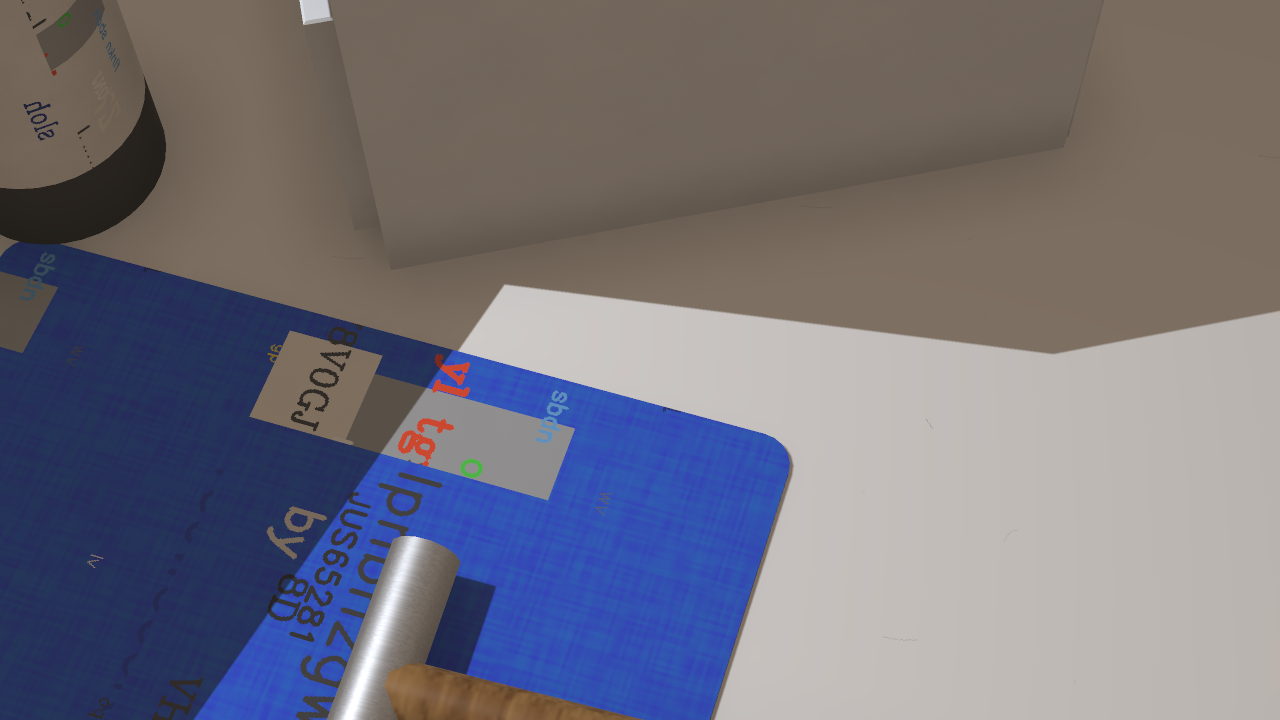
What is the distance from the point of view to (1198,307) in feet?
2.739

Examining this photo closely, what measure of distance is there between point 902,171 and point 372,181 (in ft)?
0.734

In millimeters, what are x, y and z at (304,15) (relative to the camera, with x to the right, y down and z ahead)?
(-119, -122, 737)

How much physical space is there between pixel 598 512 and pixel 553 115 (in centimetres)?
15.2

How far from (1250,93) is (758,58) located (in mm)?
242

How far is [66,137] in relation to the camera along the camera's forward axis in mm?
807

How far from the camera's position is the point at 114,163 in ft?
2.749

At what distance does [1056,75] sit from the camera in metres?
0.831

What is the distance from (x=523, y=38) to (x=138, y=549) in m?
0.243

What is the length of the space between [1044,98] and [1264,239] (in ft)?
0.355

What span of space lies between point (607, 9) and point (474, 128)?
7.7 cm

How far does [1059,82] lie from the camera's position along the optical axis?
2.740 feet

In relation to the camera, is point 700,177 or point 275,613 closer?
point 275,613

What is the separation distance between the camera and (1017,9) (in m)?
0.789

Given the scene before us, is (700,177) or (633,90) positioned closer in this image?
(633,90)

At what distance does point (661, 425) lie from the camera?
0.811 m

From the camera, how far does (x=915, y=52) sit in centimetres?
79.9

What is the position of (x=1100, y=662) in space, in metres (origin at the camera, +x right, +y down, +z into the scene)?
(0.169, 0.111, 0.759)

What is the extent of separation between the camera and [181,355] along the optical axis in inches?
32.72

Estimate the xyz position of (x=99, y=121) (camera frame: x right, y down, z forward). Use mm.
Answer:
(-212, -94, 815)
